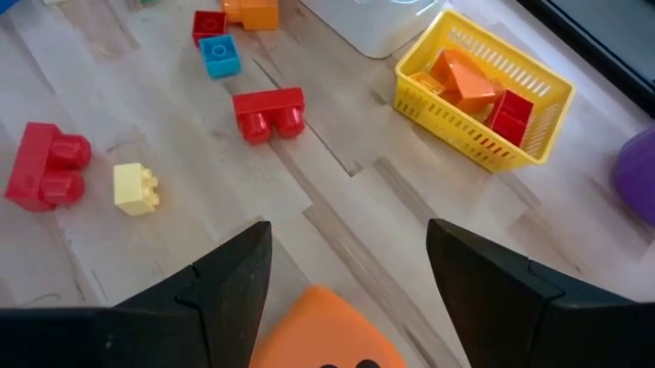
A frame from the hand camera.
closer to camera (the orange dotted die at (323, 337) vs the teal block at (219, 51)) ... orange dotted die
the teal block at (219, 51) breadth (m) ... 0.033
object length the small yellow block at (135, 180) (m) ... 0.041
